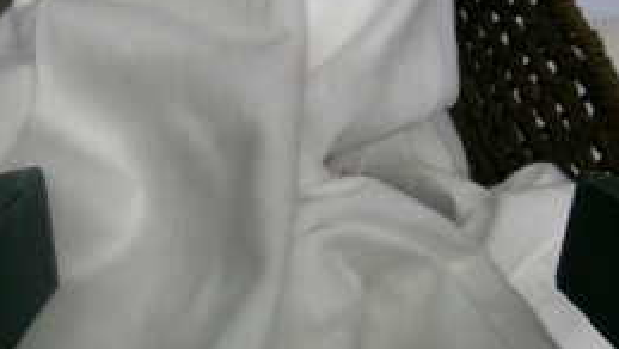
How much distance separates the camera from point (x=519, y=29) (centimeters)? 22.2cm
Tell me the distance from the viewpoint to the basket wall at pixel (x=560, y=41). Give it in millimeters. 202mm
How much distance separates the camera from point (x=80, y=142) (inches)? 5.0in
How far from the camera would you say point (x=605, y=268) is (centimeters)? 8.9cm
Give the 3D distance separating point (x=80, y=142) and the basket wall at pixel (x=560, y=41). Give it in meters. 0.174m
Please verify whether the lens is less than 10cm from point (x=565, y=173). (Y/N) N
